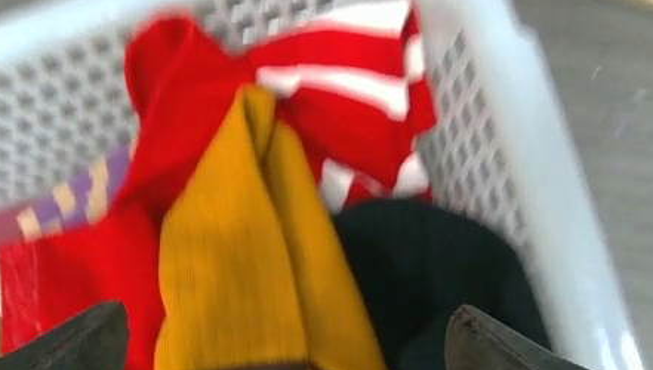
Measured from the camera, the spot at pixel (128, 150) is 0.285 metres away.
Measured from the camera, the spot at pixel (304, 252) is 0.234 metres away.
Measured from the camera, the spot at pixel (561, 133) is 0.198 metres away.
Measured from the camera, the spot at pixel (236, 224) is 0.231 metres away.
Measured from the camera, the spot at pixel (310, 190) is 0.243 metres away.
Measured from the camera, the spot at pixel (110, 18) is 0.226 metres away.
